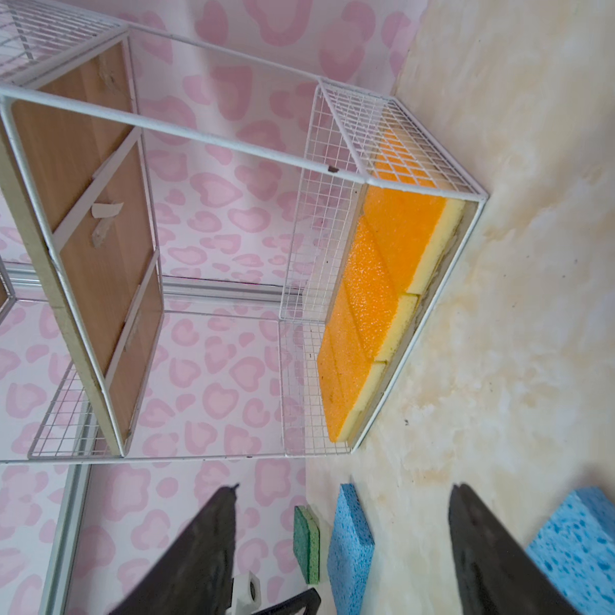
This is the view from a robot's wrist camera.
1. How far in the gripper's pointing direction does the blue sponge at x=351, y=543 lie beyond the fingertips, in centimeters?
About 15.5cm along the axis.
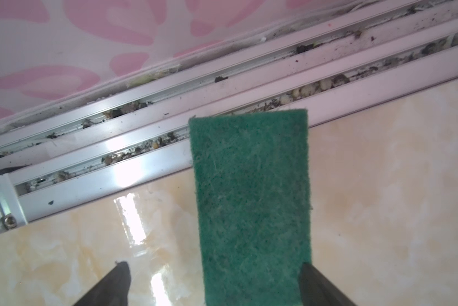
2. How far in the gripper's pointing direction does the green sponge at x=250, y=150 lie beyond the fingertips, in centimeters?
About 4.0cm along the axis.
